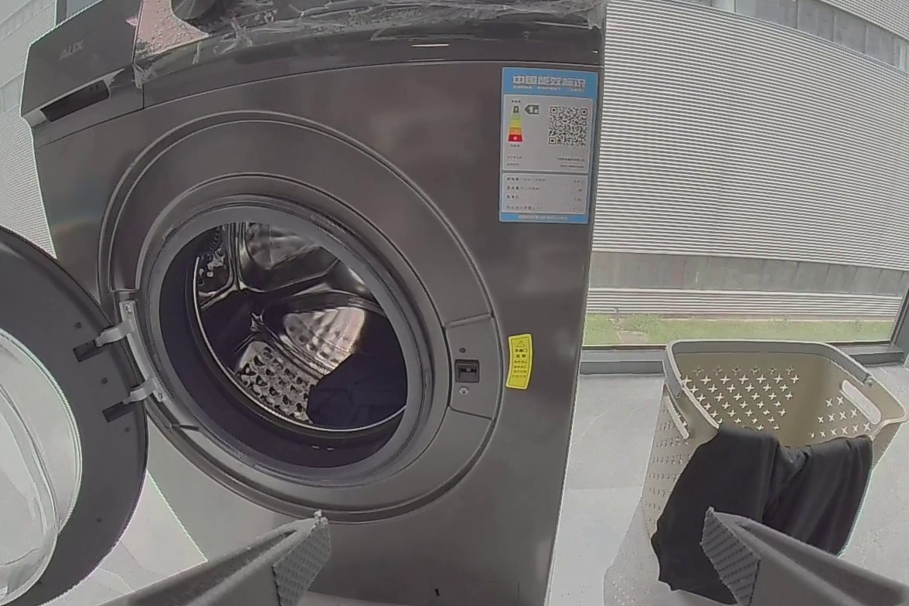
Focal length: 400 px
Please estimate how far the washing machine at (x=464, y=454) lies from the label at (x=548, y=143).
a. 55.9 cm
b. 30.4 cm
b
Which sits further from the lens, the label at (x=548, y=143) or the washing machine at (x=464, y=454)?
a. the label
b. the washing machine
b
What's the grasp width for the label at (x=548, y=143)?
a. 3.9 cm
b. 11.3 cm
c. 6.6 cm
c
